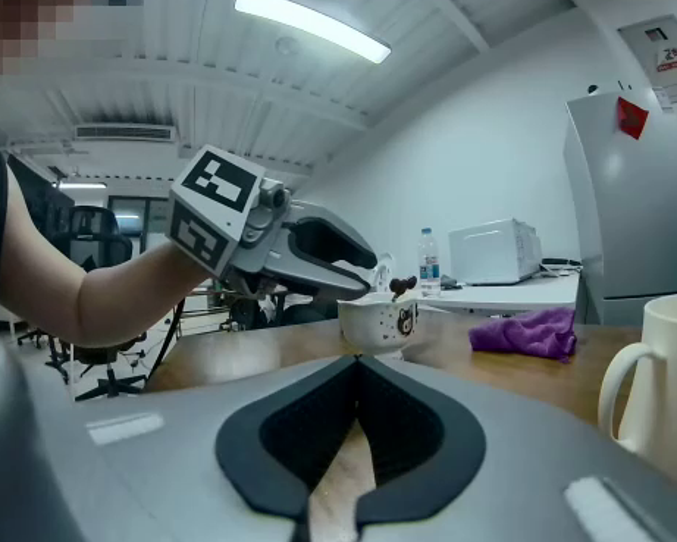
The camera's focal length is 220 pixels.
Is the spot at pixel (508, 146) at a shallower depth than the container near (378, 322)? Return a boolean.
False
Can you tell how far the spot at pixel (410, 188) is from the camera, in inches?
83.8in.
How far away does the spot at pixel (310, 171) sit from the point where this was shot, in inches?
160.6in.
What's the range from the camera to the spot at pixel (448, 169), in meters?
1.717m.
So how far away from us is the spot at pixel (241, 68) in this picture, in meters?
1.778m.
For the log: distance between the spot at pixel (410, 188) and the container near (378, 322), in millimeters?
2163mm.
